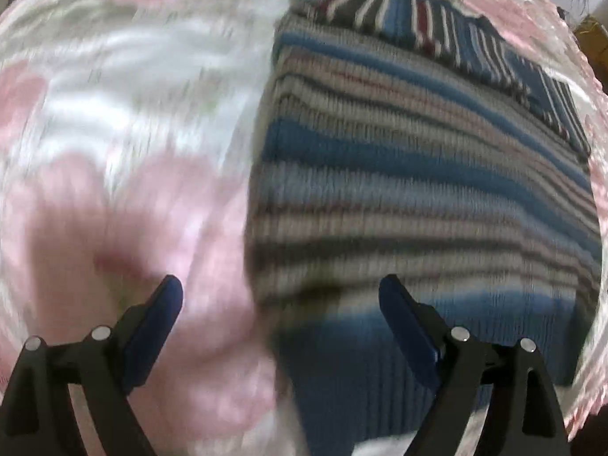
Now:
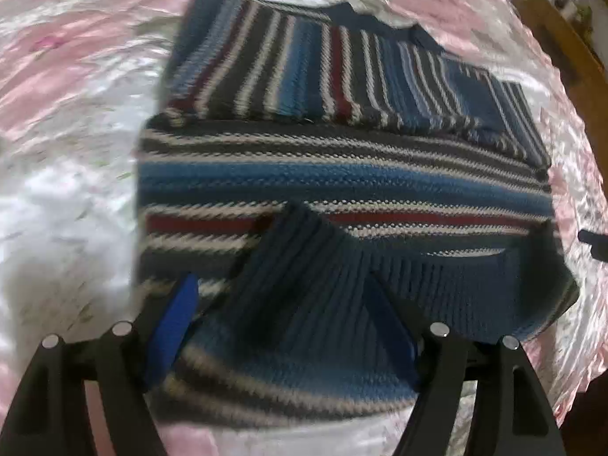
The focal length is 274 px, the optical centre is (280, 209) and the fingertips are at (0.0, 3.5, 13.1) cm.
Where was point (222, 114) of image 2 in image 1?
[343, 22]
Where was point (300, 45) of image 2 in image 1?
[396, 1]
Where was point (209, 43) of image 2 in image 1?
out of view
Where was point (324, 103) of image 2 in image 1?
[415, 36]
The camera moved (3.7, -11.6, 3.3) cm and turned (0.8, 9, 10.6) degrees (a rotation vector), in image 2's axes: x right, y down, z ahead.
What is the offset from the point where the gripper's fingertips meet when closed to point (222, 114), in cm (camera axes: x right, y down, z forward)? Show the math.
In image 1: (343, 22)
Lens distortion: too large to triangulate
Depth by eye ≈ 19.2 cm
Right of the camera ≈ -4.3 cm
Down from the camera ≈ -7.1 cm
From the fingertips = (right, down, depth) − fingertips = (-4.3, -7.1, 19.2) − (0.0, 3.5, 13.1) = (-4.3, -10.6, 6.1) cm
If I closed now, would that point be between the fingertips? no
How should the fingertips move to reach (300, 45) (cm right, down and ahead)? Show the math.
In image 1: (396, 1)
Lens distortion: too large to triangulate
Depth by eye ≈ 24.1 cm
Right of the camera ≈ 2.0 cm
Down from the camera ≈ -16.7 cm
From the fingertips = (right, down, depth) − fingertips = (2.0, -16.7, 24.1) − (0.0, 3.5, 13.1) = (2.0, -20.2, 11.0) cm
If I closed now, would that point be between the fingertips? no
